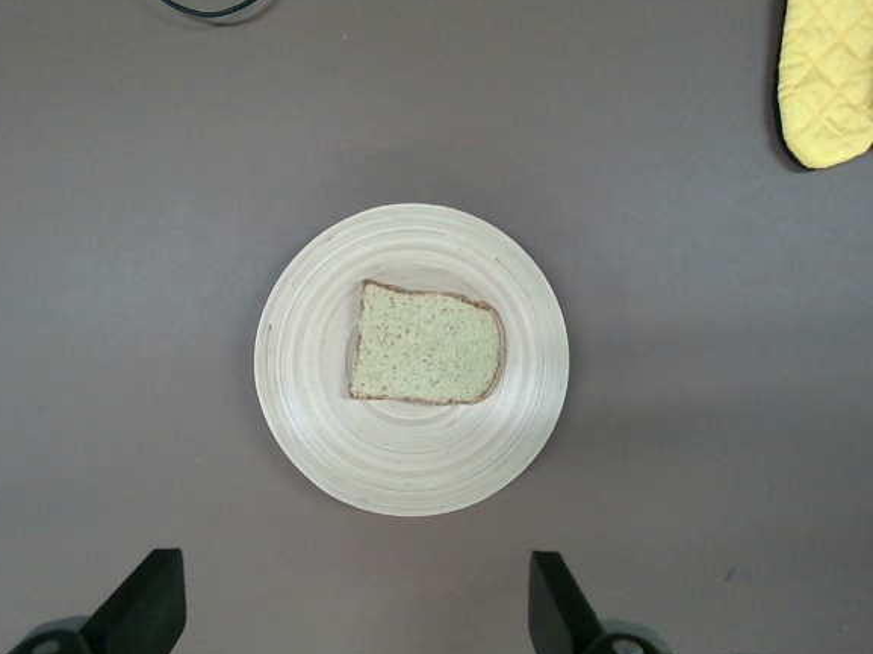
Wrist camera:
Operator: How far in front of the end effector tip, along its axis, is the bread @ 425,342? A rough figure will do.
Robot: 41cm
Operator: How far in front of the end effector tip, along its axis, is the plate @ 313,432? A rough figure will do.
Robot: 42cm
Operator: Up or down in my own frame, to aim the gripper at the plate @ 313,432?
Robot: down
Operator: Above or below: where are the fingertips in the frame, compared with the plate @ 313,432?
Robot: below
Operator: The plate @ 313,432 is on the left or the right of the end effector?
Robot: left
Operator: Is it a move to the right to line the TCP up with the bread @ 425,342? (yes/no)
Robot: yes
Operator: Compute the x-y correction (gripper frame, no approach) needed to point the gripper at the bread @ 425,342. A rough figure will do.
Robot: 4cm right / 5cm up
